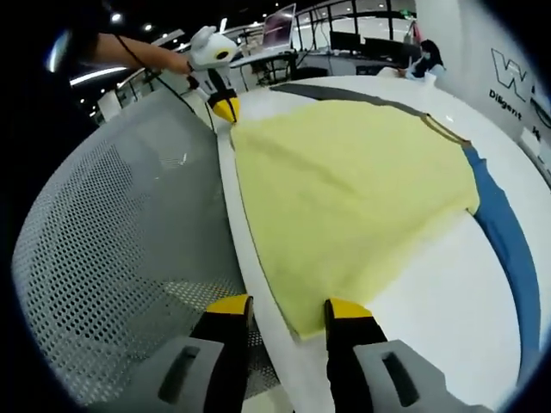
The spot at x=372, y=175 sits 18.8 centimetres from the camera.
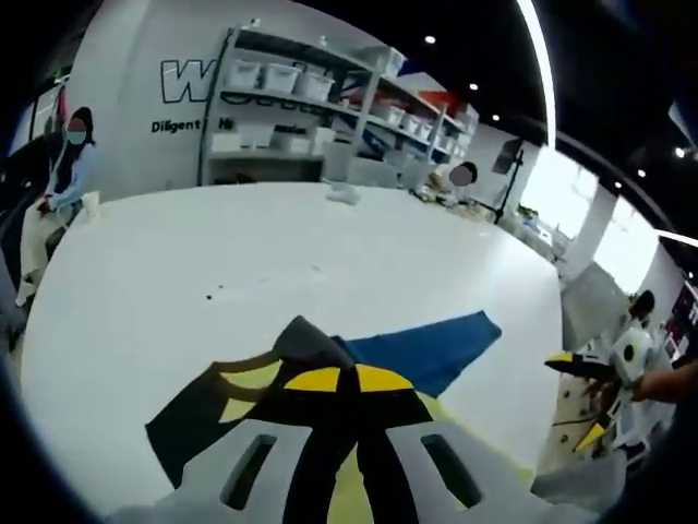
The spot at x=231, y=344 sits 27.2 centimetres from the camera.
